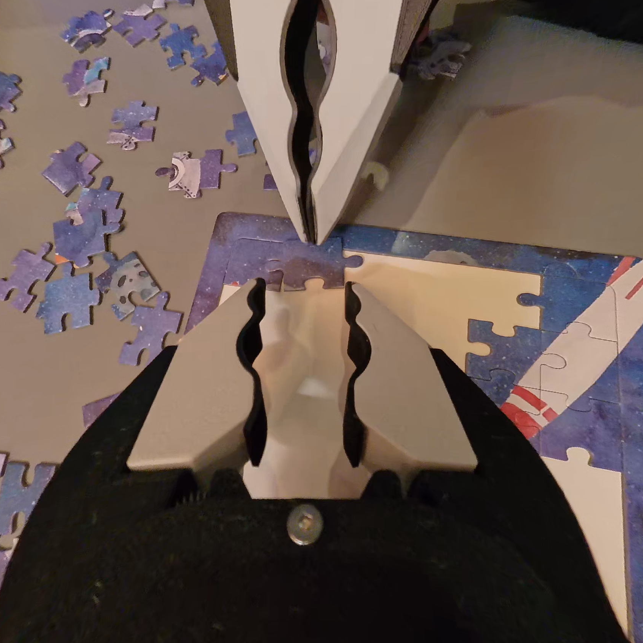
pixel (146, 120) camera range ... 19.4 centimeters
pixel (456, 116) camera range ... 17.6 centimeters
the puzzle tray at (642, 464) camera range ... 13.1 centimeters
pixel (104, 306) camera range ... 16.6 centimeters
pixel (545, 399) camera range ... 13.9 centimeters
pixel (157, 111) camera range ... 19.5 centimeters
